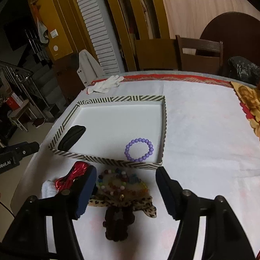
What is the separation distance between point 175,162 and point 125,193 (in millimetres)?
129

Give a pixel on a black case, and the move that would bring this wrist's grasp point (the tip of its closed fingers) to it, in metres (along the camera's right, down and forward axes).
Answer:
(72,137), offset (-0.166, -0.023, 0.210)

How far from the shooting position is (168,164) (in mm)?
254

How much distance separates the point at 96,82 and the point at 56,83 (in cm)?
242.9

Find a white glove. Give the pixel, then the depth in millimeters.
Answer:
(106, 83), 567 millimeters

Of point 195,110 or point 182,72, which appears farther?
point 182,72

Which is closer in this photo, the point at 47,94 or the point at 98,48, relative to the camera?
the point at 98,48

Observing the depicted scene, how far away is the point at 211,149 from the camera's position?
9.92 inches

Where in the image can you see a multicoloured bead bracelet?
(119, 180)

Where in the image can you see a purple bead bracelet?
[139,150]

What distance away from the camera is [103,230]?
17.8 cm

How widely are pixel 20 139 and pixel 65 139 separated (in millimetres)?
2688

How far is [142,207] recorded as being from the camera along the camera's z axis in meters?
0.169

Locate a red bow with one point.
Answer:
(71, 177)

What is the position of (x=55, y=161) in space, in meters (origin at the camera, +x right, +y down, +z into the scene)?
(-0.229, 0.094, 0.319)

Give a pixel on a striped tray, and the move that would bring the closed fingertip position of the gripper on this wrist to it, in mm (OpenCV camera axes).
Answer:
(110, 162), offset (-38, 27, 134)

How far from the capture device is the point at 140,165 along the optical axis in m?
0.238

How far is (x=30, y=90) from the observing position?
1.678 meters

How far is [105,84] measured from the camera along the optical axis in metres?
0.563

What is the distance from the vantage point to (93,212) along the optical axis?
20.8 cm

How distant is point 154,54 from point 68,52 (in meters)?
0.809

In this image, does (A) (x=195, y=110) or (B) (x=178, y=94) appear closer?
(A) (x=195, y=110)

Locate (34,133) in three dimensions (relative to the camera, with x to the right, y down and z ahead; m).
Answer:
(-1.823, 0.039, 1.824)
